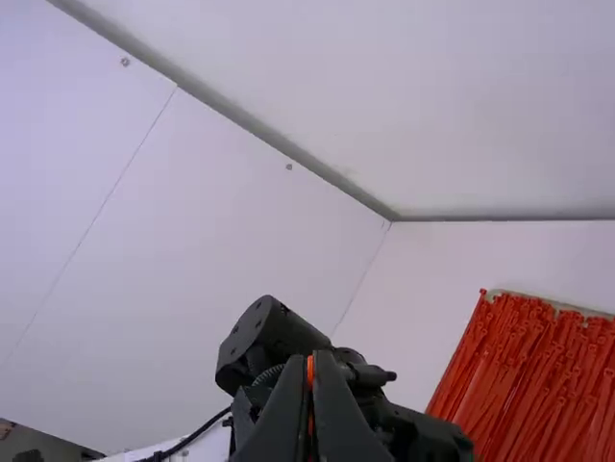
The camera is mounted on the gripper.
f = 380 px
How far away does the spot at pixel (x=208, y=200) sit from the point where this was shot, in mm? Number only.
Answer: 850
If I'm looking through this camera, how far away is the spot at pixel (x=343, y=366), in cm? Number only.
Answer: 27.1
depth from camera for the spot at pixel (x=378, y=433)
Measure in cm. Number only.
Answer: 19.8
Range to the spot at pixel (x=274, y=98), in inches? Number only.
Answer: 29.0
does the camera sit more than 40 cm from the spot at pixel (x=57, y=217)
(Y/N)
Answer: Y.
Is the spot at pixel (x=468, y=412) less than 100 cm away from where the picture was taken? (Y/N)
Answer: Y.
